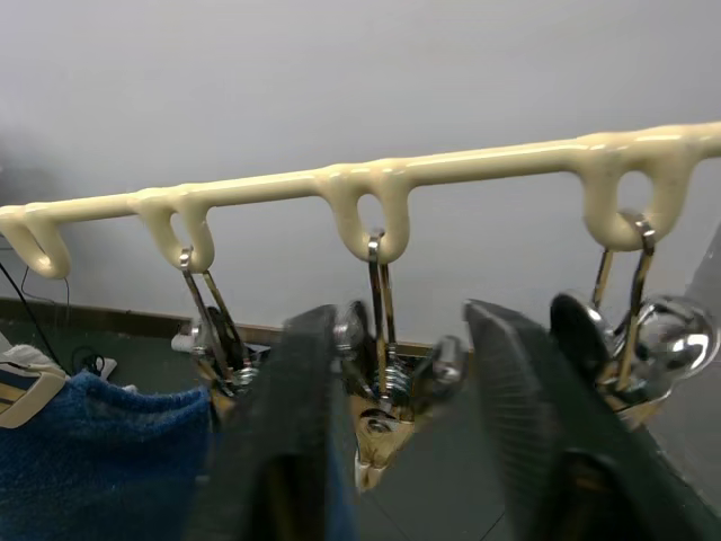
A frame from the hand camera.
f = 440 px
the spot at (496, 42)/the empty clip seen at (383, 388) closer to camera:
the empty clip seen at (383, 388)
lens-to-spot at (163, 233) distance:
12.1 centimetres
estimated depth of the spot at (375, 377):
10.4 centimetres
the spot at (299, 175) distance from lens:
11.2 centimetres
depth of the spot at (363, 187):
10.0 centimetres
